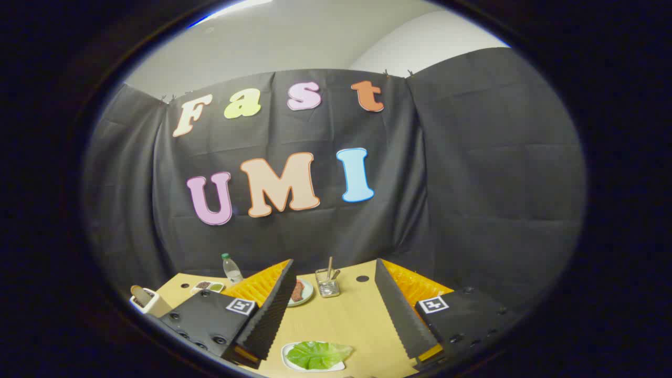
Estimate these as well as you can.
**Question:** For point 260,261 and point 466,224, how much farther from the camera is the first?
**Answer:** Around 13.1 cm.

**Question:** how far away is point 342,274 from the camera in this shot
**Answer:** Around 72.9 cm.

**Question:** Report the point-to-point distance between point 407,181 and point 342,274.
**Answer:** Around 61.9 cm.

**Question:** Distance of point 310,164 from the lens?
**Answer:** Around 78.9 cm.

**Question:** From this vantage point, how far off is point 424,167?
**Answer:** Around 82.8 cm.

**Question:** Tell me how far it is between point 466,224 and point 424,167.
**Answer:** Around 40.2 cm.

